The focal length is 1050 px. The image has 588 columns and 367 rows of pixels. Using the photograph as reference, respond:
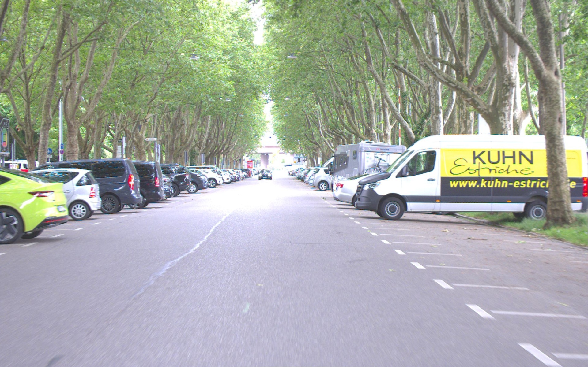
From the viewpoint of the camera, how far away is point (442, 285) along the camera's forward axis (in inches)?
529

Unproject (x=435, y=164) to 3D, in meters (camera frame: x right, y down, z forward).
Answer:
(4.47, -0.48, 32.74)

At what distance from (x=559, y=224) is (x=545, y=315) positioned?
1657 cm

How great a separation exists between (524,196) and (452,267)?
15659 millimetres

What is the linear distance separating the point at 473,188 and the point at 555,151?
266 cm

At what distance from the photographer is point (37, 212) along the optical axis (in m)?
21.2

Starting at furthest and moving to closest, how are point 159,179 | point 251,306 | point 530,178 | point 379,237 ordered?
point 159,179
point 530,178
point 379,237
point 251,306

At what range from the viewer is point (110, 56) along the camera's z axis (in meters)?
62.8

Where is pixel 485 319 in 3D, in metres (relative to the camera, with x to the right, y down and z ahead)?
(1.93, 1.39, 10.47)

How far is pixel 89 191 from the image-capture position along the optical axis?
3124 centimetres

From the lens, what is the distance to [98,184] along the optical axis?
31.3 metres

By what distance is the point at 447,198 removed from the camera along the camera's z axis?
3094 centimetres

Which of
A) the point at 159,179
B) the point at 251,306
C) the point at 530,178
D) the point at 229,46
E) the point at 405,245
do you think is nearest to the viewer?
the point at 251,306

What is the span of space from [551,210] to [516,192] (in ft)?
3.87

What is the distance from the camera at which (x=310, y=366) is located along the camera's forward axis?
8.06 metres

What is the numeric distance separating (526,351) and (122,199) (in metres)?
28.5

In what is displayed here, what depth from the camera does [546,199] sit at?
31285 mm

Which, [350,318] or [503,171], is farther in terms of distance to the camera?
[503,171]

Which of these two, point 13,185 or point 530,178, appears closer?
point 13,185

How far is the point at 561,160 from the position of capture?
27.2m

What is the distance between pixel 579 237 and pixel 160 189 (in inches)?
814

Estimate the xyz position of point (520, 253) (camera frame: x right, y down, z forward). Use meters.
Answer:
(4.25, 1.37, 19.51)

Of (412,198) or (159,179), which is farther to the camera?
(159,179)
